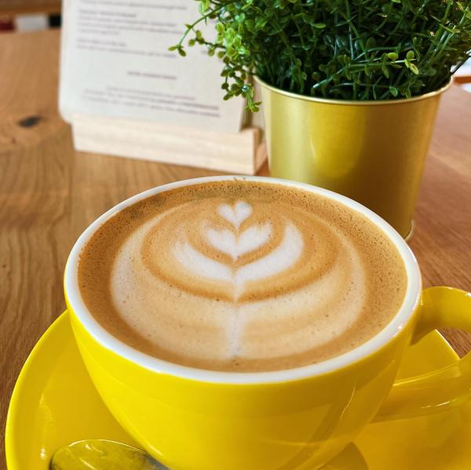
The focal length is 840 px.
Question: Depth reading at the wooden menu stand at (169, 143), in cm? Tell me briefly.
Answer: Estimated at 45.2 centimetres.

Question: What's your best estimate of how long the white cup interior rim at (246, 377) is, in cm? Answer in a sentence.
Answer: I'd guess 10.6 centimetres.

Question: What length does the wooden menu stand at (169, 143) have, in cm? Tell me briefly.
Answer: Maybe 10.5 centimetres.

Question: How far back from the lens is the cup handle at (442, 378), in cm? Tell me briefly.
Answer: Somewhere near 28.6 centimetres.

